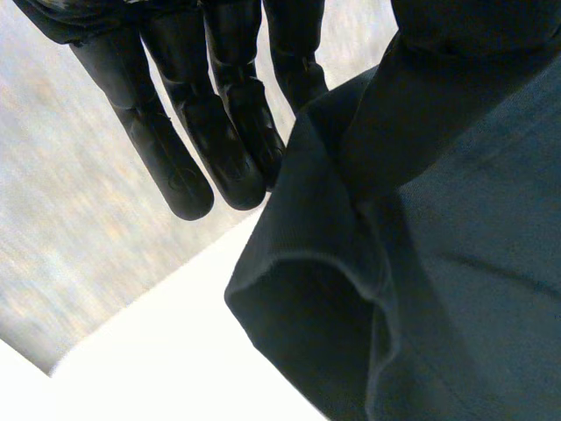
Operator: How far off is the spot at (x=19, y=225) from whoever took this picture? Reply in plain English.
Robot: Approximately 58.0cm.
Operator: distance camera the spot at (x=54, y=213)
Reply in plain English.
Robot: Looks like 59.8cm.
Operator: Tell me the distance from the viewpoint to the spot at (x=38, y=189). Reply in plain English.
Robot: Maybe 58.0cm.
